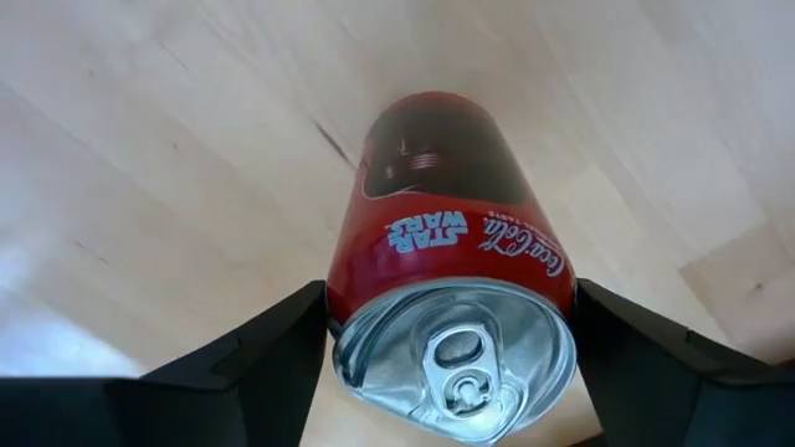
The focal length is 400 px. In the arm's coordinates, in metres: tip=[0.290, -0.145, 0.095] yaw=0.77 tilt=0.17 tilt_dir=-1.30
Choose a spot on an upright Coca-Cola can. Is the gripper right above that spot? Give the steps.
Upright Coca-Cola can: pixel (449, 248)
Going straight down, the gripper lands at: (438, 297)
Offset right in the image ~ 0.001 m
Offset up in the image ~ 0.025 m
Image right, in the arm's axes = (cos(yaw), sin(yaw)) = (cos(0.77), sin(0.77)) = (0.718, 0.696)
Image up, in the arm's axes = (-sin(yaw), cos(yaw)) = (-0.696, 0.718)
Move = offset right * image right + offset up * image up = 0.001 * (0.718, 0.696) + 0.025 * (-0.696, 0.718) = (-0.017, 0.019) m
Goal = tip + move = (0.290, -0.145) + (-0.017, 0.019) = (0.273, -0.126) m
Distance to move = sqrt((-0.017)**2 + 0.019**2) = 0.025 m
Lined up (within 0.02 m)? 0.025 >= 0.02, so no
